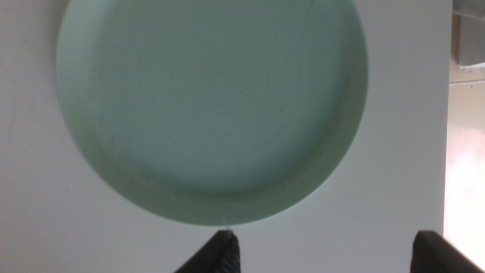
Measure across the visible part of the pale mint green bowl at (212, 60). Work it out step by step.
Actual size ≈ 18.6 cm
Edge pixels: (60, 99), (365, 99)
Size in the image = 365 - 60 = 305 px
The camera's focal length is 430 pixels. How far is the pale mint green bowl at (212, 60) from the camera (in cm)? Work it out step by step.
Distance from the camera = focal length × actual size / size in the image = 430 × 18.6 / 305 = 26.2 cm
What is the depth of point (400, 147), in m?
0.280
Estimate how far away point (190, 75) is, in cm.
27.1
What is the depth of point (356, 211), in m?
0.284
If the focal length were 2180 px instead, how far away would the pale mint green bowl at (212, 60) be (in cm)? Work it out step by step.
Distance from the camera = focal length × actual size / size in the image = 2180 × 18.6 / 305 = 132.9 cm
